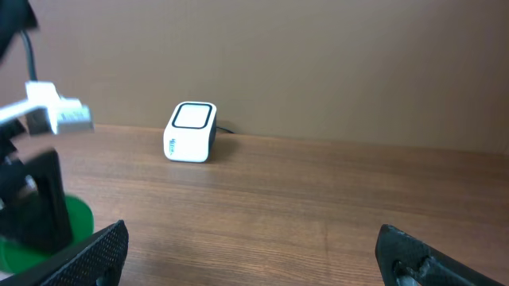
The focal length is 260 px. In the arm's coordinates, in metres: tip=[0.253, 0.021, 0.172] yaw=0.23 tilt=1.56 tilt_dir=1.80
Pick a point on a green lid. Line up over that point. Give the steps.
Green lid: at (78, 221)
Spot straight below the gripper: below the image
Gap right in the image ≈ -0.144 m
Gap up in the image ≈ 0.095 m
Image right, in the arm's axes = (cos(yaw), sin(yaw)) = (cos(0.23), sin(0.23)) = (0.974, 0.228)
Image up, in the arm's axes = (-sin(yaw), cos(yaw)) = (-0.228, 0.974)
Move = gap right × image right + gap up × image up = -0.144 × (0.974, 0.228) + 0.095 × (-0.228, 0.974) = (-0.162, 0.060) m
Goal = tip + move = (0.253, 0.021) + (-0.162, 0.060) = (0.091, 0.081) m
Length of the move = √((-0.162)² + 0.060²) = 0.173 m
Lined up before the move (within 0.02 m)? 0.173 ≥ 0.02, so no
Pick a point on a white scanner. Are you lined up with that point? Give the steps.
White scanner: at (191, 130)
Spot straight below the gripper: below the image
Gap right in the image ≈ -0.114 m
Gap up in the image ≈ 0.388 m
Image right, in the arm's axes = (cos(yaw), sin(yaw)) = (cos(0.23), sin(0.23)) = (0.974, 0.228)
Image up, in the arm's axes = (-sin(yaw), cos(yaw)) = (-0.228, 0.974)
Move = gap right × image right + gap up × image up = -0.114 × (0.974, 0.228) + 0.388 × (-0.228, 0.974) = (-0.200, 0.352) m
Goal = tip + move = (0.253, 0.021) + (-0.200, 0.352) = (0.053, 0.373) m
Length of the move = √((-0.200)² + 0.352²) = 0.405 m
Lined up (within 0.02 m)? 0.405 ≥ 0.02, so no
